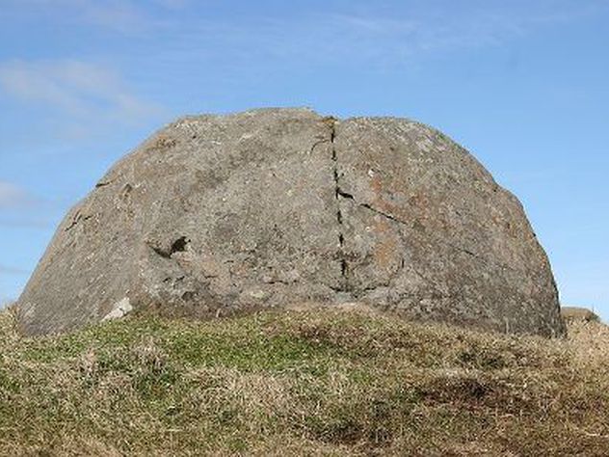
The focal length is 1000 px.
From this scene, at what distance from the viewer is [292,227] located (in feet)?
54.9

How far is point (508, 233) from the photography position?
60.3 ft

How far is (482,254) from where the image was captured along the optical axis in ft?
57.8

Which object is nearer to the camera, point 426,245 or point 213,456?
point 213,456

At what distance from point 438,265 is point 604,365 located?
3634 millimetres

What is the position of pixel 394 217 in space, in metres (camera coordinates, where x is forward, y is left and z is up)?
(17.09, -1.53, 0.19)

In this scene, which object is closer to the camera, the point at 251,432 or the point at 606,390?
the point at 251,432

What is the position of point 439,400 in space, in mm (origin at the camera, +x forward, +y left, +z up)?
(11951, -1611, -2047)

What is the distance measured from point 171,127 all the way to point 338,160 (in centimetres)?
344

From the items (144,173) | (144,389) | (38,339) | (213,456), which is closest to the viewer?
(213,456)

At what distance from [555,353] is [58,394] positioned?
719 centimetres

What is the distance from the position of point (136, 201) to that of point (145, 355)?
566cm

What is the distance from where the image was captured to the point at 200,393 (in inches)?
459

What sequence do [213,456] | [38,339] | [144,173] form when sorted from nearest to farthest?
1. [213,456]
2. [38,339]
3. [144,173]

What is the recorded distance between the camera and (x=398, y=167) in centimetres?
1783

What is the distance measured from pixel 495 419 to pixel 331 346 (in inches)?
120

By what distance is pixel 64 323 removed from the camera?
1700 centimetres

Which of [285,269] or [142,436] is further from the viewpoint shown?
[285,269]

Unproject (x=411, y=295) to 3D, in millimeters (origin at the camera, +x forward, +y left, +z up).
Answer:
(16452, -1761, -1097)

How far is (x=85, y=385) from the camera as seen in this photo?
11909 mm

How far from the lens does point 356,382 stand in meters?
12.3

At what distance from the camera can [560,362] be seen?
46.6 feet

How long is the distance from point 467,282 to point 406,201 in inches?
68.9
